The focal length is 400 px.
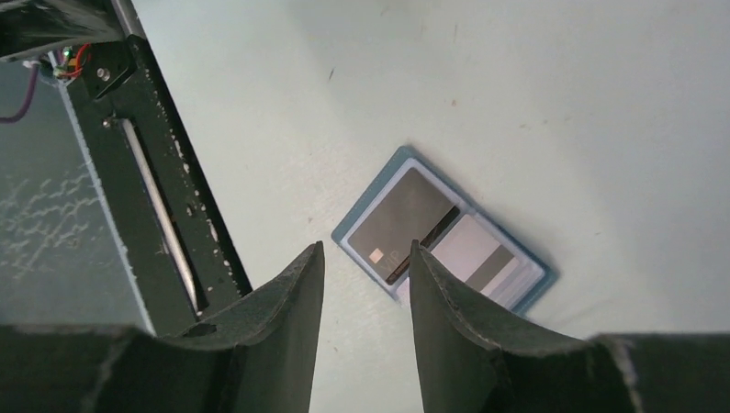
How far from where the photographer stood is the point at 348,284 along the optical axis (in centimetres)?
35.0

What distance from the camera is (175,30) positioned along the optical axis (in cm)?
42.8

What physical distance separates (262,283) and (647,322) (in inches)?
12.44

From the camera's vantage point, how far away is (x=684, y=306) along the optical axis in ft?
0.858

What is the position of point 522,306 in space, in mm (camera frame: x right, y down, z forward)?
(116, 73, 289)

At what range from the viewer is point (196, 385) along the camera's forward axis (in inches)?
1.78

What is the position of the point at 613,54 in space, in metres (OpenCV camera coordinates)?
(0.179, -0.109, 0.279)

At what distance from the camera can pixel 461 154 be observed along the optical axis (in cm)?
31.7

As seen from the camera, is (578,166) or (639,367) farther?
(578,166)

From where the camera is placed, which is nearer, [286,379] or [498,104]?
[286,379]

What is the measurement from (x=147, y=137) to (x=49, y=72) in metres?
0.188

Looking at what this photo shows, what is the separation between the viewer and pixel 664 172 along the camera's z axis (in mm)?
267

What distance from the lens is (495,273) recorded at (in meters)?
0.284

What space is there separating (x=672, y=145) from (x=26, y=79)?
2.305 feet

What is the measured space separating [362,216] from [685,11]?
272mm

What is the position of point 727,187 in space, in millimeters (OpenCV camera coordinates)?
(239, -12, 255)

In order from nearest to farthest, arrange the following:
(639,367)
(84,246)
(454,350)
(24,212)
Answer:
(639,367) < (454,350) < (84,246) < (24,212)

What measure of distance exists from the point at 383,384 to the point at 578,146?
0.808 feet

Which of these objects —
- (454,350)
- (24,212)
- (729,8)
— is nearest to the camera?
(454,350)

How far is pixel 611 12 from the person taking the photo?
28.1 centimetres

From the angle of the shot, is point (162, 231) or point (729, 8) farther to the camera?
point (162, 231)

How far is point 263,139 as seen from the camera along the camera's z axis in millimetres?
385

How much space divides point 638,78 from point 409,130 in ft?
0.553
